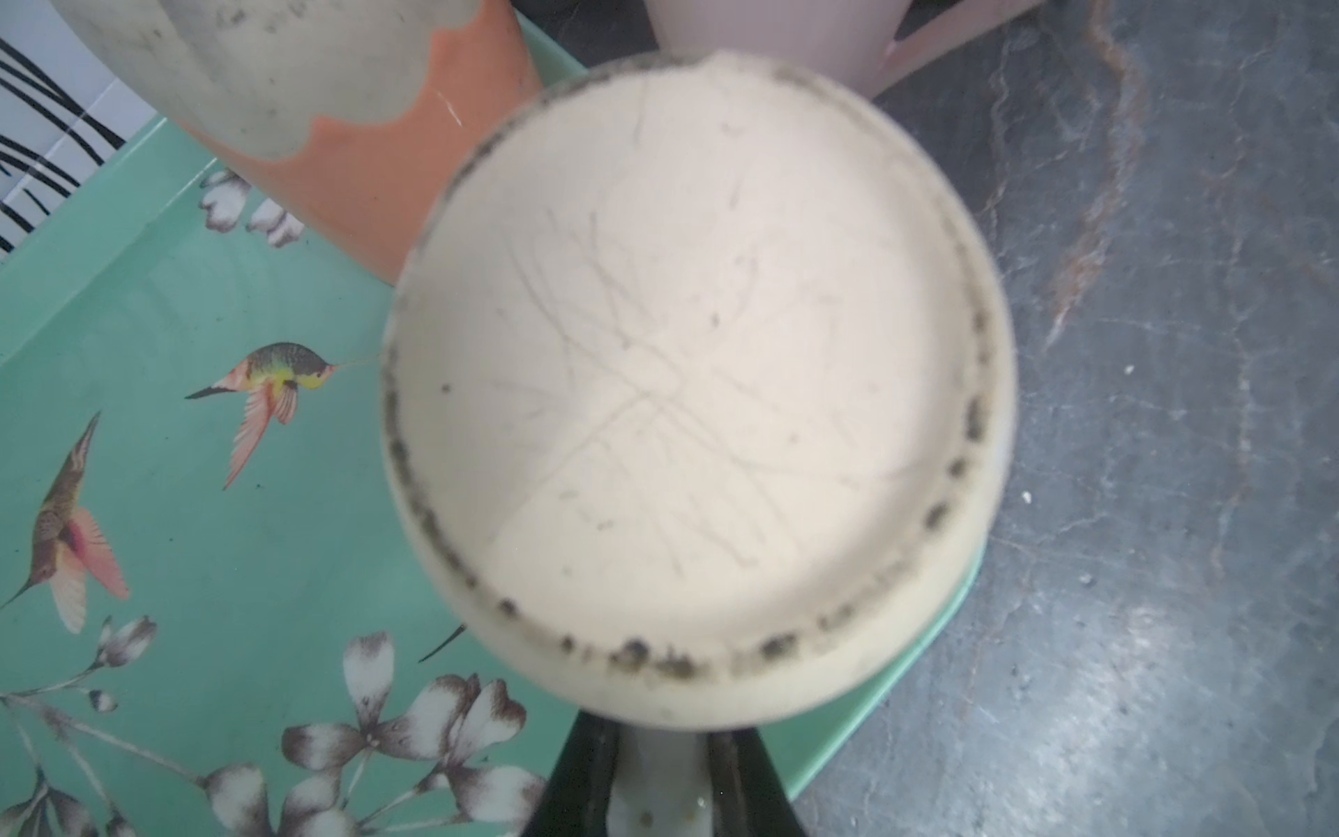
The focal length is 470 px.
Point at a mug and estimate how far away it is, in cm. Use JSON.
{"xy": [699, 385], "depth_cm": 5.3}
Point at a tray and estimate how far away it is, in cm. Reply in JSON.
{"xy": [183, 722], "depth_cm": 14.9}
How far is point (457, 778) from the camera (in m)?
0.136
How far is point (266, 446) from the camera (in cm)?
16.4
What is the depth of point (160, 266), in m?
0.187
